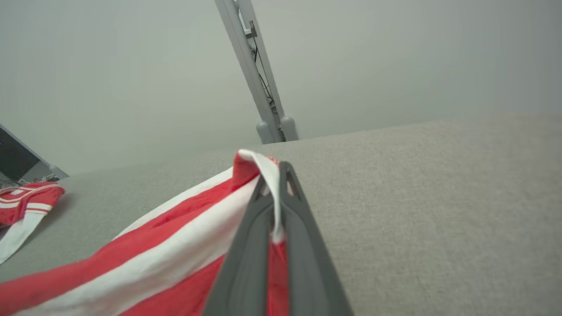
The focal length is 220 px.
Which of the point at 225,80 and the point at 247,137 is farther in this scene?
the point at 247,137

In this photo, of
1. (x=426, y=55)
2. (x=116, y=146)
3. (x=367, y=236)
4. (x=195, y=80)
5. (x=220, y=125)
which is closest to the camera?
(x=367, y=236)

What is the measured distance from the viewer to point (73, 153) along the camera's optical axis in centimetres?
83.5

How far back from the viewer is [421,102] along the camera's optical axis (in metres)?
0.56

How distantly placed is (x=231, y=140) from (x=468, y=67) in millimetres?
662

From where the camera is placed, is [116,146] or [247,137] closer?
[247,137]

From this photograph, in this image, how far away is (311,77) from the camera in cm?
55.1

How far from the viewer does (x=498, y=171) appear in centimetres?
21.2

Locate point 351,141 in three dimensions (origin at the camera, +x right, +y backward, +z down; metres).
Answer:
(0.105, -0.316, -0.021)

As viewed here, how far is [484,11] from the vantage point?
41.6cm

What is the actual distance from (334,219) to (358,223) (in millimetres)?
23

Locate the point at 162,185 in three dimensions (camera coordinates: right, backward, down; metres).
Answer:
(-0.192, -0.349, 0.049)

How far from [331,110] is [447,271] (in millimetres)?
498

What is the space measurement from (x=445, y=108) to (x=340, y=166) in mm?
482

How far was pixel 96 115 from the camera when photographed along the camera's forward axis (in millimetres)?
693

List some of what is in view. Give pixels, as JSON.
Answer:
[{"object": "garment", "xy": [22, 206]}, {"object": "shorts", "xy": [175, 232]}]

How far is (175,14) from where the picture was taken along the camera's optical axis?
1.570ft

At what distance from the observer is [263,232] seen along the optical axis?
70mm
